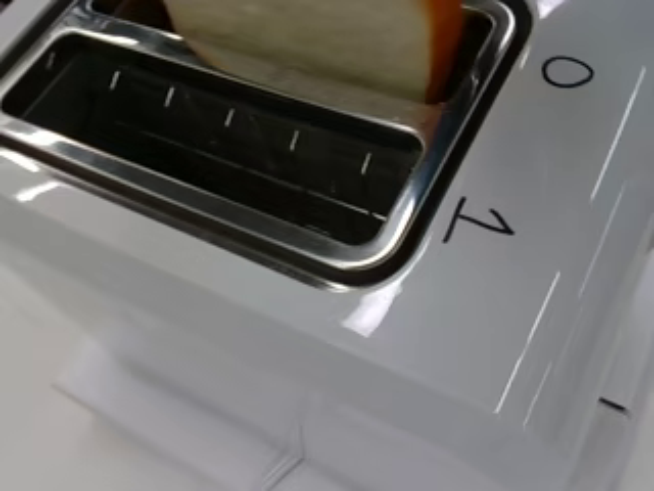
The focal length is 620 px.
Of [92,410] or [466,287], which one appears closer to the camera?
[466,287]

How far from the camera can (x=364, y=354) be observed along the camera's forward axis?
5.69 inches

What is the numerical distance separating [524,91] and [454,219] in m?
0.044

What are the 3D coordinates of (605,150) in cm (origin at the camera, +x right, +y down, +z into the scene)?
(6.9, -2.4, 15.7)

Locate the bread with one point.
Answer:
(307, 39)

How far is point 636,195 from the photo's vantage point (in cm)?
15.1

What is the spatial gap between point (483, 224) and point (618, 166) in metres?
0.036

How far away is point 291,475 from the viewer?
306 millimetres

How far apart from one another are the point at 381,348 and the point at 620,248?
2.37 inches

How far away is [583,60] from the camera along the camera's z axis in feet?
0.560

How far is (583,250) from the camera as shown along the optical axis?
5.76 inches

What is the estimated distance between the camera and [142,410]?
34.0 cm

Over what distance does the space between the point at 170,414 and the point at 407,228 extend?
226mm

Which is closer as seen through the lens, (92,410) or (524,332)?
(524,332)

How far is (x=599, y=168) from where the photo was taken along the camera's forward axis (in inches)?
6.11

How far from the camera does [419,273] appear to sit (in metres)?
0.150

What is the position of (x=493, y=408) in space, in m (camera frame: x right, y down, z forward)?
(0.035, 0.035, 0.133)

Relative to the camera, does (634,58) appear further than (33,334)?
No
